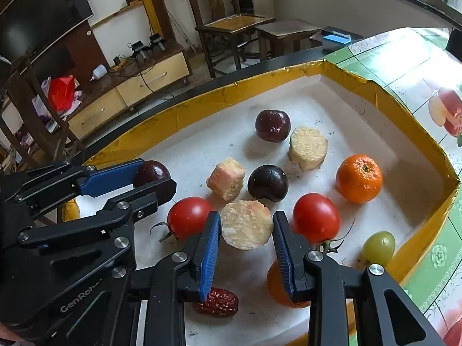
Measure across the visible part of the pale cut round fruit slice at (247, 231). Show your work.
Actual size ≈ 3.0 cm
Opposite edges: (244, 200), (249, 250)
Apparent size = √((249 − 244)² + (250 − 200)²) = 50 px
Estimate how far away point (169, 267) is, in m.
0.07
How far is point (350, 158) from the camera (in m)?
0.13
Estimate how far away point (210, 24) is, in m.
1.24
